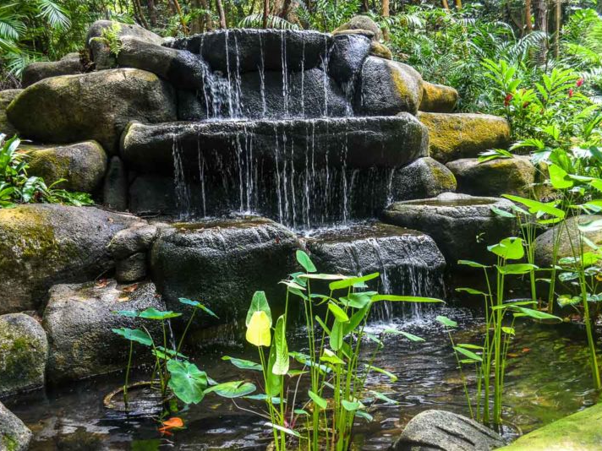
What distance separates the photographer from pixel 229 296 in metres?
3.94

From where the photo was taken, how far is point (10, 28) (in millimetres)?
7625

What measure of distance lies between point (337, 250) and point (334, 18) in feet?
27.8

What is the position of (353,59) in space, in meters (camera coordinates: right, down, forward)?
(0.78, -2.46, 7.01)

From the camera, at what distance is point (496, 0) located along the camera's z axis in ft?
57.7

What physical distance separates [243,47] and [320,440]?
19.2 feet

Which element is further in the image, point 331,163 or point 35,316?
point 331,163

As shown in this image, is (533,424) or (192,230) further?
(192,230)

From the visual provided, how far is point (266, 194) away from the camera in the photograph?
19.2 feet

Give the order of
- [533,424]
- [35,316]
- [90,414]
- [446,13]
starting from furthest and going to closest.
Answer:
[446,13] > [35,316] > [90,414] > [533,424]

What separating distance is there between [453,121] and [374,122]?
213 centimetres

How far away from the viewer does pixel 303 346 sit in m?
3.95

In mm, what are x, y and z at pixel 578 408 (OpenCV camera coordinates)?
(1475, 972, 2487)

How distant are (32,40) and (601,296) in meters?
10.1

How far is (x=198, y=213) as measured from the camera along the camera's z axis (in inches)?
230

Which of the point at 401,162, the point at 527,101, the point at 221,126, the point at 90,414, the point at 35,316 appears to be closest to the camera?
the point at 90,414

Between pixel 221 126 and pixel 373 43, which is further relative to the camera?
pixel 373 43

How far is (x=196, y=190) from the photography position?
19.2 feet

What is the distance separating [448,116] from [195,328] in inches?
203

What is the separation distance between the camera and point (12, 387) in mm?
3162

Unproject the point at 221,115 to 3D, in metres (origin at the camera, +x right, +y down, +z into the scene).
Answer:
(-1.14, -1.60, 6.91)

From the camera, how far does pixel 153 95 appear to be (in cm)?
614

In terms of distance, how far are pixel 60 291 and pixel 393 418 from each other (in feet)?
9.06
